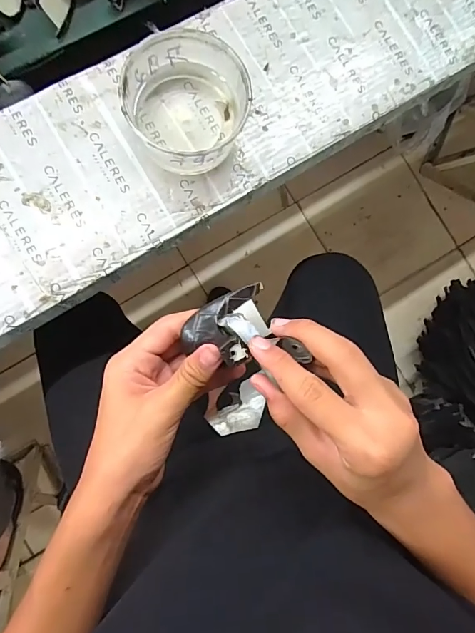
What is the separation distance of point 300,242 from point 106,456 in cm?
117.2

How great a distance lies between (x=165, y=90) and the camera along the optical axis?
16.76 inches

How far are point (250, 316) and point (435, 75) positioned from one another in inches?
15.71

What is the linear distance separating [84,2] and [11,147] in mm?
193

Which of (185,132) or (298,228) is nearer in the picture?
(185,132)

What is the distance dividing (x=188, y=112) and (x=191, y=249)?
2.847ft

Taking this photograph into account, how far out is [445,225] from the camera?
1420 mm

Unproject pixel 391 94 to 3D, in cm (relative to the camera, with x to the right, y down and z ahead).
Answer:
(17.4, -25.1, 46.3)

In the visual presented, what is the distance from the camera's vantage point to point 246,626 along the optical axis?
0.21 metres

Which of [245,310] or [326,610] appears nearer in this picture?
[326,610]

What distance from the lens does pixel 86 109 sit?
16.76 inches

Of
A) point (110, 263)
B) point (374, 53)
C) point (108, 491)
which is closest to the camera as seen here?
point (108, 491)

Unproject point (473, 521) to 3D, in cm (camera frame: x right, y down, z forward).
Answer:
(16.4, 14.2, 28.3)

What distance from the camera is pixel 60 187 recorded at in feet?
1.36

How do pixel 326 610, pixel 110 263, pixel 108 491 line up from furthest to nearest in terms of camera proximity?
pixel 110 263 → pixel 108 491 → pixel 326 610

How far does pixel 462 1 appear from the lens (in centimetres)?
48.2

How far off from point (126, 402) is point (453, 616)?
0.748ft

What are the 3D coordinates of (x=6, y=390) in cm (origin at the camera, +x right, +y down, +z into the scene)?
(-63.0, 20.3, 111.3)

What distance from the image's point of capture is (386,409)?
0.22 m

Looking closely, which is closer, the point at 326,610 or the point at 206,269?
the point at 326,610

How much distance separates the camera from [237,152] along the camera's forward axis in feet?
1.44

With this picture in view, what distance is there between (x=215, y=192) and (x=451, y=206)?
127.8cm

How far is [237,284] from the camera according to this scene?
1.31 metres
